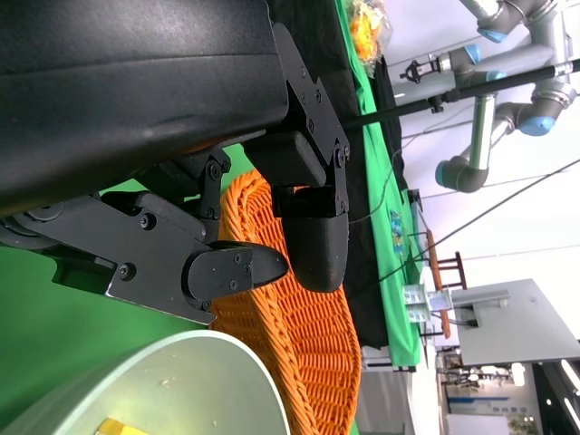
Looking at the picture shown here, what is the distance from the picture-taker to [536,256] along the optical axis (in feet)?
6.043

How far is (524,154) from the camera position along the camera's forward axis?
5.629ft

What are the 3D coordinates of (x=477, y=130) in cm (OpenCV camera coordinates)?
(68.0, -32.9, 131.7)

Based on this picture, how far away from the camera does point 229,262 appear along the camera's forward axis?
111 mm

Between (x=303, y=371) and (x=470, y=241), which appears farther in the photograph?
(x=470, y=241)

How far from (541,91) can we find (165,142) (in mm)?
1764

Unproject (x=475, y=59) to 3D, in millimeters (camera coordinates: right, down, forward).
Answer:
(646, -574, 1259)

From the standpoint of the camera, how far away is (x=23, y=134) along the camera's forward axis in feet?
0.157

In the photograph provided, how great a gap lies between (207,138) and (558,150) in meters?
2.062

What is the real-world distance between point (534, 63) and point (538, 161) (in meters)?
0.519

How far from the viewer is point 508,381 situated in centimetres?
491.4

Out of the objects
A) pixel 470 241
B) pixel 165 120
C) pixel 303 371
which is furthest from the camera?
pixel 470 241

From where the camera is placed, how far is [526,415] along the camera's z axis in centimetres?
486.5

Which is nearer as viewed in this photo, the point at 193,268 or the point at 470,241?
the point at 193,268

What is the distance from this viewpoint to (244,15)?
7.9 centimetres

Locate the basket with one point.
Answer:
(290, 334)

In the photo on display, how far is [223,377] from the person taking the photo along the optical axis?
23.3 cm

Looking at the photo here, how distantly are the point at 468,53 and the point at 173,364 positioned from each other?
1.425m
